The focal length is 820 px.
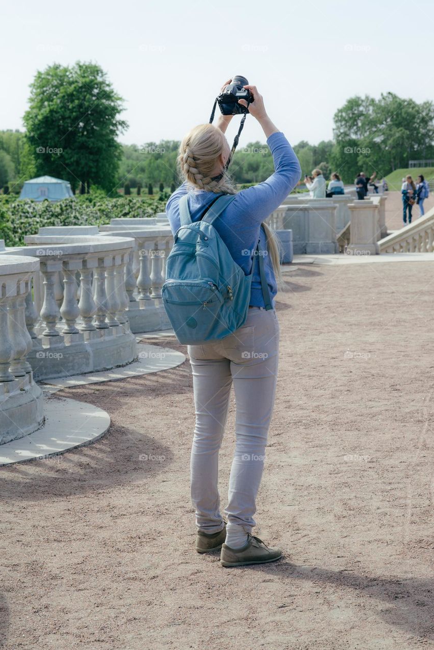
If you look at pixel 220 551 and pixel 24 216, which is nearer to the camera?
pixel 220 551

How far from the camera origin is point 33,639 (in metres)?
2.99

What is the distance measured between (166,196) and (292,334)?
61.7 feet

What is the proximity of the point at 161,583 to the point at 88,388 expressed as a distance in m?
3.87

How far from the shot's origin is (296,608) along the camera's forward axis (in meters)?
3.17

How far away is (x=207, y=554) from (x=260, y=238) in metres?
1.46

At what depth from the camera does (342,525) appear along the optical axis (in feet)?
13.2

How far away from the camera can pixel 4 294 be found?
17.5 ft

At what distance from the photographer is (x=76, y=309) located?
24.7 feet

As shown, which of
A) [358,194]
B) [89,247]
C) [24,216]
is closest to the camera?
[89,247]

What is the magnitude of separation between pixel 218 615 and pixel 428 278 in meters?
12.7

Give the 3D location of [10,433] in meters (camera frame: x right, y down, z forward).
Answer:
(-1.38, 0.72, 5.47)

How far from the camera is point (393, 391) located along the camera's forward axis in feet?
22.3

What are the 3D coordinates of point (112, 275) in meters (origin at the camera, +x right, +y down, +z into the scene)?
(-1.02, -0.48, 8.01)

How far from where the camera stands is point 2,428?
542 cm

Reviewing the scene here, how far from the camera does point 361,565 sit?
357 cm

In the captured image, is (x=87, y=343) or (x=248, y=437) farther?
(x=87, y=343)

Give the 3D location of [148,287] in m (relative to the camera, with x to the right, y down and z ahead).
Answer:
(-0.84, -0.46, 9.99)

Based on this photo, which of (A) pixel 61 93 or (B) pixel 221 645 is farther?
(A) pixel 61 93

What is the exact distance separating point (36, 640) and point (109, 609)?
1.08 feet

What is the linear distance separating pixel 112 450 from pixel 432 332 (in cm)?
533

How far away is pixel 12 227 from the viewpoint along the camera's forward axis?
12.9 meters

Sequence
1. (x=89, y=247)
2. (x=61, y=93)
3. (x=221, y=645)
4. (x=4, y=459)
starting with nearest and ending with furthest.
(x=221, y=645), (x=4, y=459), (x=89, y=247), (x=61, y=93)
